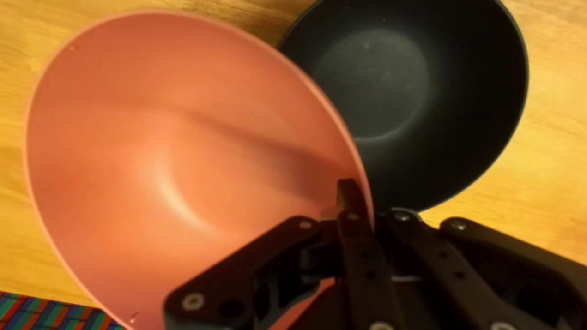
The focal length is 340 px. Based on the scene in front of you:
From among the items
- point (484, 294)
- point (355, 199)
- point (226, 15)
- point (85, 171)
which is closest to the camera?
point (484, 294)

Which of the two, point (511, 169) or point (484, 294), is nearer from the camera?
point (484, 294)

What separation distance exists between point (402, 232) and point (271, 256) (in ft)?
0.154

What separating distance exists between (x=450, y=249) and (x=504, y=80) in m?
0.172

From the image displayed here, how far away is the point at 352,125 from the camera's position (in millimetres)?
291

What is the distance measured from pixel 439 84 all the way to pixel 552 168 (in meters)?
0.153

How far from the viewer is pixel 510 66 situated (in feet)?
0.695

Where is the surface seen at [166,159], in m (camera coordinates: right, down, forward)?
(-0.079, -0.003, 0.210)

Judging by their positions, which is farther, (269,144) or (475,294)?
(269,144)

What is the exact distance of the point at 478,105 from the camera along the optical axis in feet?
0.808

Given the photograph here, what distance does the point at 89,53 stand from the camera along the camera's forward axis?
0.494ft

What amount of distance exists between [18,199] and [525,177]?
0.498 m

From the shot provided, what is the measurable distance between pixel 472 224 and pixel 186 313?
0.098 meters

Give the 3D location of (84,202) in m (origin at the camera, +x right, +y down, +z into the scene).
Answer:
(-0.118, 0.021, 0.192)

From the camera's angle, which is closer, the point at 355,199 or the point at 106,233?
the point at 355,199

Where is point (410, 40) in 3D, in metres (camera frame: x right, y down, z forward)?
(0.088, -0.094, 0.255)

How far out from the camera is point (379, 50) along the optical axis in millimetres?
259

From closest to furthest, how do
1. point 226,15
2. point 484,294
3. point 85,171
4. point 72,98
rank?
point 484,294 < point 72,98 < point 85,171 < point 226,15

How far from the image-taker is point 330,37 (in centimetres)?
25.2

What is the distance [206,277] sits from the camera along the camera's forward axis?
93 mm

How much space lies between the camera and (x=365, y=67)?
266 millimetres

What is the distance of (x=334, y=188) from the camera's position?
0.603ft

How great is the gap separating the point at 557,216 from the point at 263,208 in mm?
321
